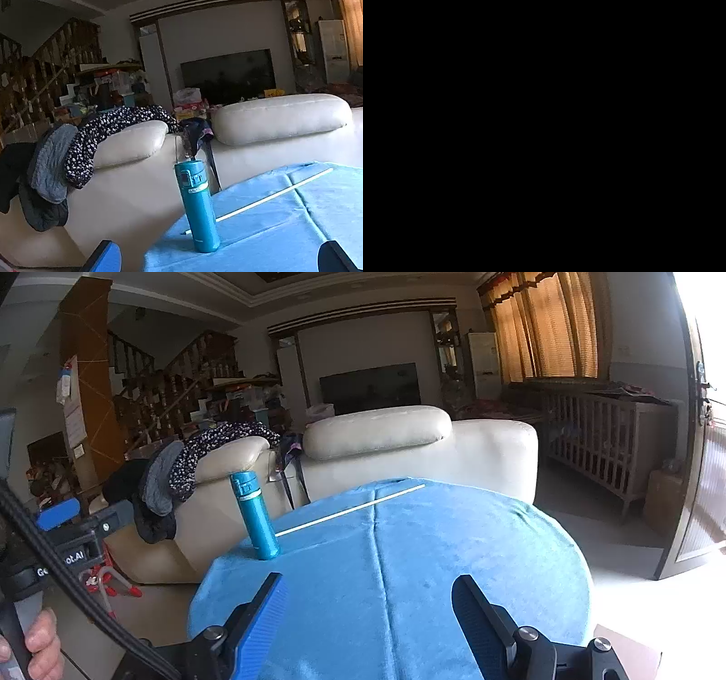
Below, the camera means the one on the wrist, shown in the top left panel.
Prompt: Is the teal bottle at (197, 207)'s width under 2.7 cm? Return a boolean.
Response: False

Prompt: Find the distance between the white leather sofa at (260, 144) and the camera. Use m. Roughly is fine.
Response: About 0.94 m from the camera.

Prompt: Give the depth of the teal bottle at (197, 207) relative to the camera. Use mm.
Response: Roughly 566 mm.

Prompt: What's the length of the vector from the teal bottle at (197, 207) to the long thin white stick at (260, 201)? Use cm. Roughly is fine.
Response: Looks like 28 cm.

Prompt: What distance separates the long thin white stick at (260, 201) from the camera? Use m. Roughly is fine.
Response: It's 0.78 m away.

